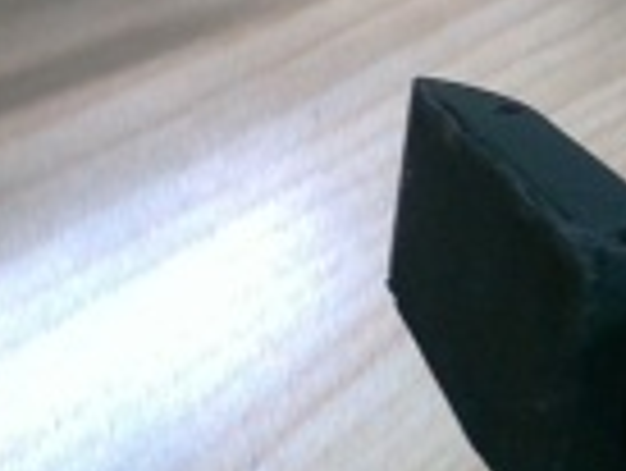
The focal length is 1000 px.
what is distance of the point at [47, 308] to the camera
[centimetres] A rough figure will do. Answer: It's roughly 17cm from the lens.
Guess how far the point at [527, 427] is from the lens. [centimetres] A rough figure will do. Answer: Looks like 9cm.
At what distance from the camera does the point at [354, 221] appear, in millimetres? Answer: Approximately 210mm.
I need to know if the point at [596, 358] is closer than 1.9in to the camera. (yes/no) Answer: No.
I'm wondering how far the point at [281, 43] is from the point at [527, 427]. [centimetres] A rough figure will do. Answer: Estimated: 15cm.
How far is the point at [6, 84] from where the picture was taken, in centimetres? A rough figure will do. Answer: Somewhere near 19cm.
